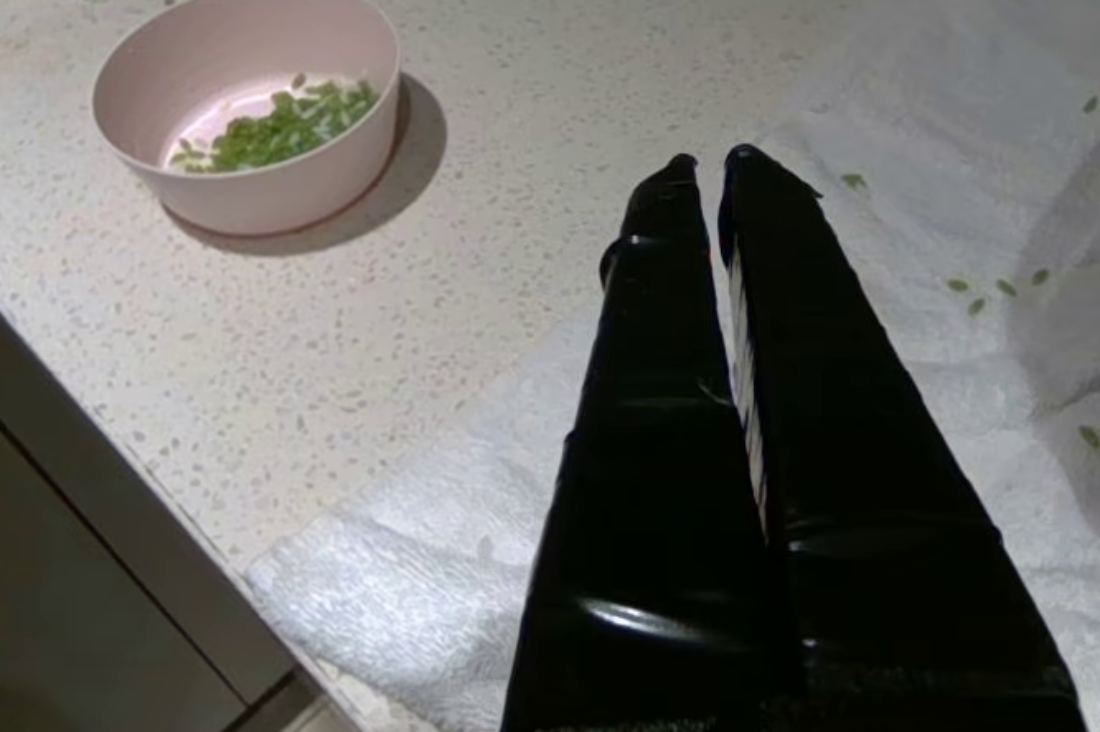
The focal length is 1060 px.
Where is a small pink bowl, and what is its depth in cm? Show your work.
Position in the image: (197, 71)
Endpoints: (93, 107), (396, 107)
Apparent size = 396 − 93 = 303 px
Physical size ≈ 12.0 cm
Distance = focal length × physical size ÷ apparent size = 1060 × 12.0 ÷ 303 = 42.0 cm
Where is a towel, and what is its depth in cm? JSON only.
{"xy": [995, 126], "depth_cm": 44.6}
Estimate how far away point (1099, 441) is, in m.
0.34
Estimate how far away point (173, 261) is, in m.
0.41
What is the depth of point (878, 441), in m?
0.09
